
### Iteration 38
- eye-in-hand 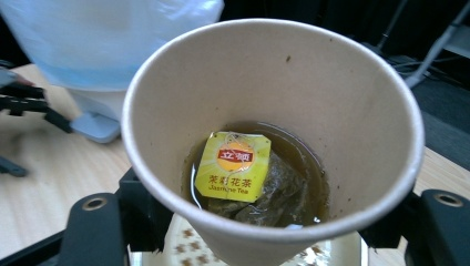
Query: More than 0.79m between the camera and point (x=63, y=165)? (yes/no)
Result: no
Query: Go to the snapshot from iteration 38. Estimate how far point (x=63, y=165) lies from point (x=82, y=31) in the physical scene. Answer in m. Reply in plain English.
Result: Point (x=82, y=31) and point (x=63, y=165) are 0.20m apart.

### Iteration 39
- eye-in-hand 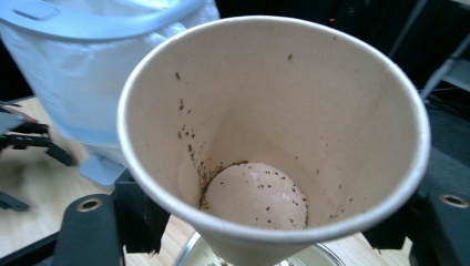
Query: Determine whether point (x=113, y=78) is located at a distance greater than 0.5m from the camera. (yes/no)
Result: no
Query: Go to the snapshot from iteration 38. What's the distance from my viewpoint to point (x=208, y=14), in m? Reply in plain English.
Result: Judging by eye, point (x=208, y=14) is 0.26m from the camera.
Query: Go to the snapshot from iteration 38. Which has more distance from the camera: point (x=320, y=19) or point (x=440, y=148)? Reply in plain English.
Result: Between point (x=440, y=148) and point (x=320, y=19), the one lying at greater depth is point (x=320, y=19).
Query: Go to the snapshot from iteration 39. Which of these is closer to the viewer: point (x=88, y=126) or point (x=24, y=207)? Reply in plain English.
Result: Depth-wise, of point (x=88, y=126) and point (x=24, y=207), the nearer is point (x=88, y=126).
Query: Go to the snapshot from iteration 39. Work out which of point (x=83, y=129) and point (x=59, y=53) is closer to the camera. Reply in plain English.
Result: For point (x=83, y=129) versus point (x=59, y=53), closer to the camera is point (x=59, y=53).
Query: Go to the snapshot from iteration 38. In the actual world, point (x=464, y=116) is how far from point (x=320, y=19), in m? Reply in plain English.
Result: The distance separating point (x=464, y=116) and point (x=320, y=19) is roughly 1.07m.
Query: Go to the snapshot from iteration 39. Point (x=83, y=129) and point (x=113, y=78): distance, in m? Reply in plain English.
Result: A string stretched from point (x=83, y=129) to point (x=113, y=78) would measure 0.08m.
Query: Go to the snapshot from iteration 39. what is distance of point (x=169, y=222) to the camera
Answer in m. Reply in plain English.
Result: From the lens, point (x=169, y=222) is about 0.34m away.
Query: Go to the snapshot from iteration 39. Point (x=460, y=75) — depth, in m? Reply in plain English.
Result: The range from the camera to point (x=460, y=75) is 1.45m.
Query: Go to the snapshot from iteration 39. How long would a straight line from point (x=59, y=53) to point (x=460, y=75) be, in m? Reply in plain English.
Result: As the crow flies, point (x=59, y=53) to point (x=460, y=75) is 1.98m.
